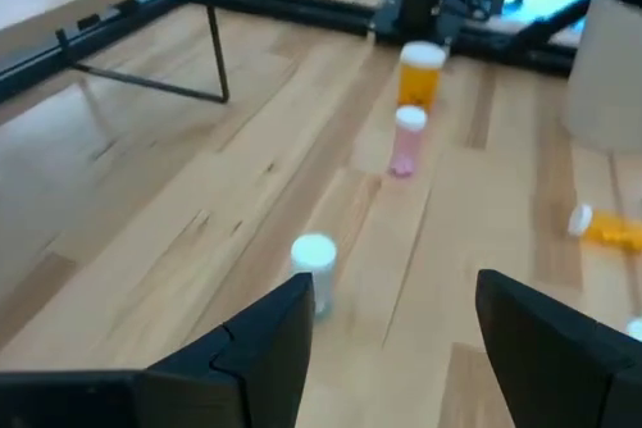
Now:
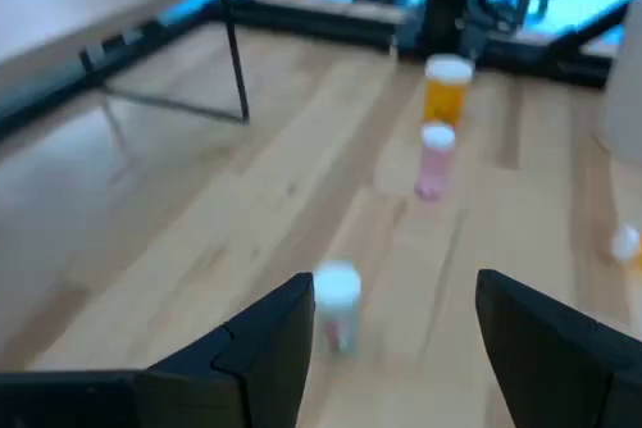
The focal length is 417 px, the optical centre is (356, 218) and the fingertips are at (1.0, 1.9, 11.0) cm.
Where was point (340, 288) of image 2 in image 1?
[317, 257]
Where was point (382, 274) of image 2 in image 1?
[357, 246]
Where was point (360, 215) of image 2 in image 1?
[337, 192]
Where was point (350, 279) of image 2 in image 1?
[327, 250]
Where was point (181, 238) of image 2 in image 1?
[164, 213]
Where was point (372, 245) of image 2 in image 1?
[348, 219]
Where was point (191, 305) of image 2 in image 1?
[176, 274]
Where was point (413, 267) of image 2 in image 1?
[385, 239]
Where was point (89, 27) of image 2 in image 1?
[66, 5]
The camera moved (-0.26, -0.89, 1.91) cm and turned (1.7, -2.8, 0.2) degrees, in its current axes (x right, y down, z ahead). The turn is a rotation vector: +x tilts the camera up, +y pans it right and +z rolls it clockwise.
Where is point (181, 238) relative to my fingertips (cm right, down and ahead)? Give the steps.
Same point in image 1: (164, 213)
Lens distortion: small
With the camera's turn undone = (164, 213) rotated by (-1.7, 2.8, -0.2) degrees = (188, 226)
Parallax in y = 226 - 238 = -12 px
Pixels from centre = 226 - 218 = 8 px
Depth = (focal length × move down - pixels from centre × move ahead) / parallax = (417 × (-0.89) - 8 × 1.91) / (-12) = (-371.13 - 15.28) / (-12) = -386.41 / (-12) = 32.2 cm
Right of the camera = (x - centre x) × depth / focal length = (181 - 356) × 32.2 / 417 = -13.5 cm
Down from the camera = (y - centre y) × depth / focal length = (238 - 218) × 32.2 / 417 = 1.5 cm
Offset = (right, down, depth) - fingertips = (-13.5, 1.5, 32.2) - (1.0, 1.9, 11.0) = (-14.5, -0.4, 21.2) cm
Between the fingers? no
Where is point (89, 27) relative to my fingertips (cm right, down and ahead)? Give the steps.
Same point in image 1: (66, 5)
Lens distortion: small
With the camera's turn undone = (66, 5) rotated by (-1.7, 2.8, -0.2) degrees = (98, 28)
Parallax in x = 98 - 89 = 9 px, too small to triangulate
Depth ≈ 25.3 cm
Right of the camera ≈ -16.5 cm
Down from the camera ≈ -11.7 cm
Offset = (right, down, depth) - fingertips = (-16.5, -11.7, 25.3) - (1.0, 1.9, 11.0) = (-17.5, -13.6, 14.3) cm
Between the fingers? no
